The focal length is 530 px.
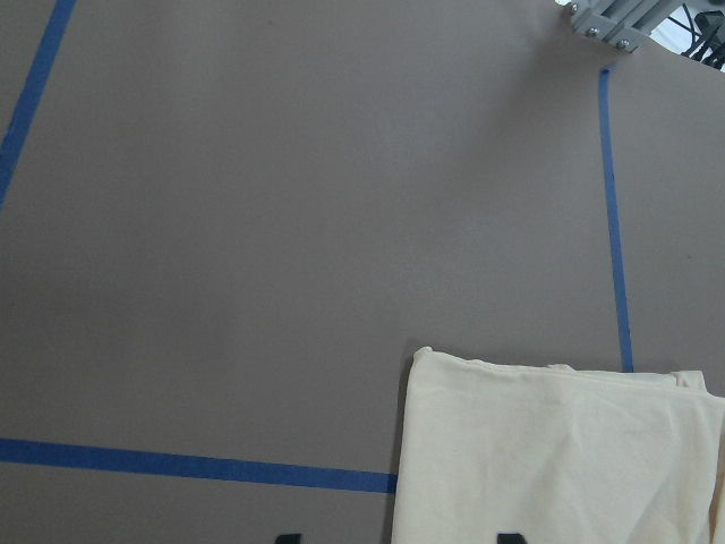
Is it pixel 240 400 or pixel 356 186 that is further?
pixel 356 186

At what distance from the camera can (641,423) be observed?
0.346 m

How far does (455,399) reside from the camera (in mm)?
311

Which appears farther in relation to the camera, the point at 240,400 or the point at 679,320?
the point at 679,320

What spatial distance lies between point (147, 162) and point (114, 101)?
42 millimetres

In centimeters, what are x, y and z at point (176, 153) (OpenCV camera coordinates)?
(-10.8, -7.1, 30.6)

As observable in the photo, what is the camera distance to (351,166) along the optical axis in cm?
34.2

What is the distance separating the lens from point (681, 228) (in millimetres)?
427

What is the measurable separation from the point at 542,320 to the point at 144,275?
24.9 centimetres

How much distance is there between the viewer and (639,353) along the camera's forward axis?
0.372 meters

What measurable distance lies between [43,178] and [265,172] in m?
0.118

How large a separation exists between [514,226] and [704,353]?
0.574 feet

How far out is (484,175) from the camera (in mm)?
376

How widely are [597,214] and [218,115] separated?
11.13 inches

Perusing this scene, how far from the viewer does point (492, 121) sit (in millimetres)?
394

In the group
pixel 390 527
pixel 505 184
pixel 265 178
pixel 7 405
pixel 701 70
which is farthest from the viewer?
pixel 701 70

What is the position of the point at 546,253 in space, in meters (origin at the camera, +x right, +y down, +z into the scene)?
(0.130, -0.015, 0.373)

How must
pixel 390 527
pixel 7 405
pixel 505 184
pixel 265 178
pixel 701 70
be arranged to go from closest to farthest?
pixel 7 405
pixel 390 527
pixel 265 178
pixel 505 184
pixel 701 70

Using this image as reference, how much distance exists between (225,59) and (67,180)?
0.125 meters

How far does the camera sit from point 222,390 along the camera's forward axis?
0.899 ft

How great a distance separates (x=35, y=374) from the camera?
9.81 inches

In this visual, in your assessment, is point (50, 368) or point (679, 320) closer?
point (50, 368)

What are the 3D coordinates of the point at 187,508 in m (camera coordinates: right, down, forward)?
(-0.084, 0.112, 0.252)
